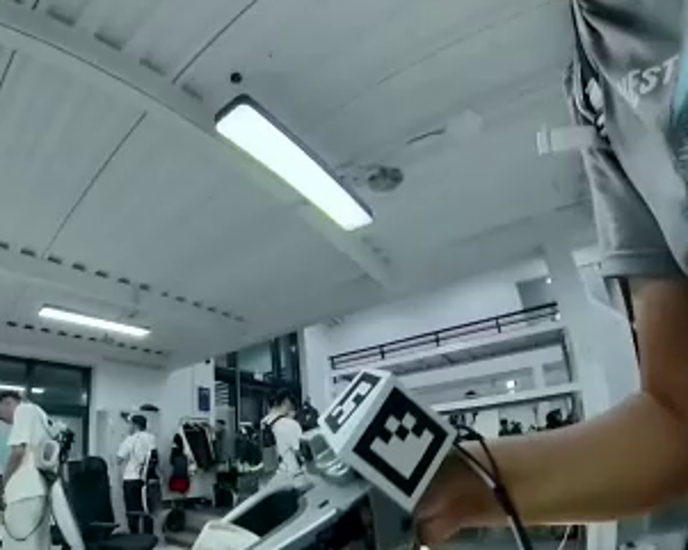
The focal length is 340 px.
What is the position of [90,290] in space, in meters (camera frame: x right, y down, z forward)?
(-2.144, 0.011, 2.502)

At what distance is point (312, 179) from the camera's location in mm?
1950

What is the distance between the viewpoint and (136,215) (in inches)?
84.38

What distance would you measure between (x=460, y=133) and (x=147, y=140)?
1884mm

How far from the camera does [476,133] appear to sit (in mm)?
2455

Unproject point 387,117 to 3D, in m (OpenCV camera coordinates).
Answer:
(0.283, -0.913, 2.168)

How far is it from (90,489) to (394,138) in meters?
3.242

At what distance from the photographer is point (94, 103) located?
4.592 feet

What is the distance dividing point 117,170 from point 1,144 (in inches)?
26.26

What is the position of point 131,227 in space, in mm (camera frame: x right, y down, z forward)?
(-1444, -428, 2212)

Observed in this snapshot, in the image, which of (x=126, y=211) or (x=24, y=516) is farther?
(x=126, y=211)

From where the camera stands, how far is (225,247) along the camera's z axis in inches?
111.15

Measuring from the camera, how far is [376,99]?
6.650ft

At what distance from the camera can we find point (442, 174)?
2.761 metres

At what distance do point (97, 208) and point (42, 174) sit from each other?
0.446 meters

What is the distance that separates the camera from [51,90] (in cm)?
122.0

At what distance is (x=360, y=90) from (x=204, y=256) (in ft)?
5.705

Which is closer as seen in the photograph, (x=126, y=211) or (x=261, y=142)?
(x=261, y=142)

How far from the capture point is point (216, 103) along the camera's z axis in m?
1.712

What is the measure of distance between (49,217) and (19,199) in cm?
25.0
